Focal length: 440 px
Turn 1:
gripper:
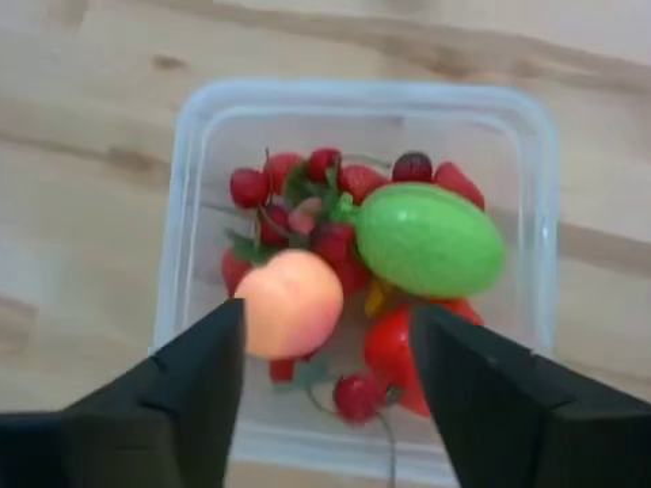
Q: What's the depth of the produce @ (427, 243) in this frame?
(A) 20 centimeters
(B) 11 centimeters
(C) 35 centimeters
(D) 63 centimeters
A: A
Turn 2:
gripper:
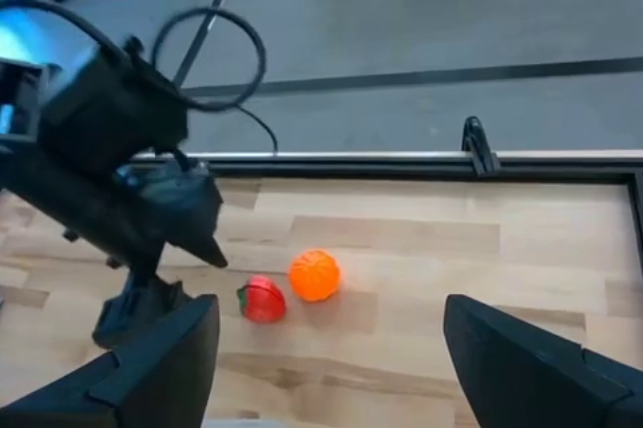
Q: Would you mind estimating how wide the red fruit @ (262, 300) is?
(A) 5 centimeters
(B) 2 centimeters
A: A
